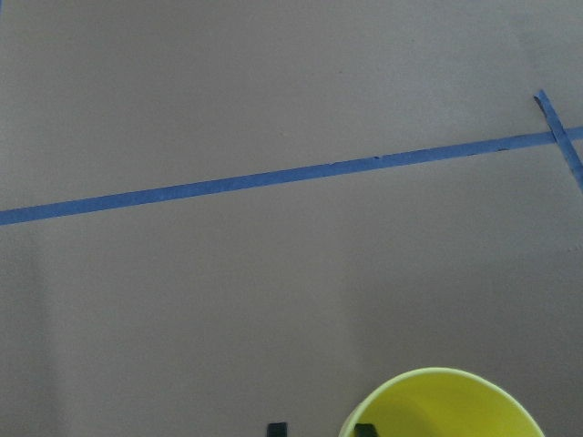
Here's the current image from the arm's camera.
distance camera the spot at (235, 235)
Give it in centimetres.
The camera sees the spot at (235, 235) at a depth of 26.3 cm.

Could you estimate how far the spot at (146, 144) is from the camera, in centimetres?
From where the picture was taken, the spot at (146, 144) is about 28.6 cm away.

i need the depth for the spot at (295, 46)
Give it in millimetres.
In camera coordinates, the spot at (295, 46) has a depth of 325 mm.

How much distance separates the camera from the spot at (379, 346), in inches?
The spot at (379, 346) sits 9.4 in from the camera.

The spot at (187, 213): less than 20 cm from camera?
no

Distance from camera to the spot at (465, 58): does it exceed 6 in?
yes

